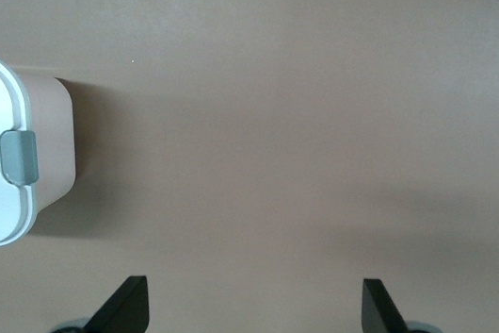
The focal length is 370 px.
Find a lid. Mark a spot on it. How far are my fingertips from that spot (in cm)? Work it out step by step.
Where the fingertips would meet: pixel (258, 288), depth ≈ 16.4 cm
Lid: pixel (8, 140), depth ≈ 41.4 cm
Forward = object depth - fingertip depth = 41.4 - 16.4 = 25.0 cm
Right of the fingertips ≈ -30.5 cm
Down from the fingertips ≈ -7.7 cm
Straight-line distance = √(forward² + right² + down²) = √(25.0² + (-30.5)² + (-7.7)²) = 40.2 cm
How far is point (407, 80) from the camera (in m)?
0.542
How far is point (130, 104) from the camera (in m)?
0.559
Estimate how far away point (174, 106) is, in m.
0.558
